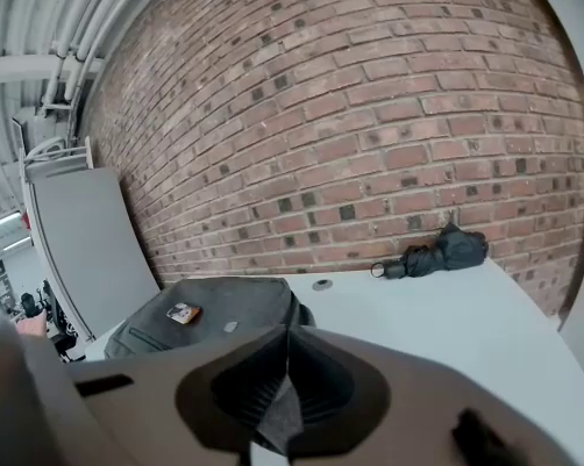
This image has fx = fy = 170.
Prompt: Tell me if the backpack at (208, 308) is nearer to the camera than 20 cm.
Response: No.

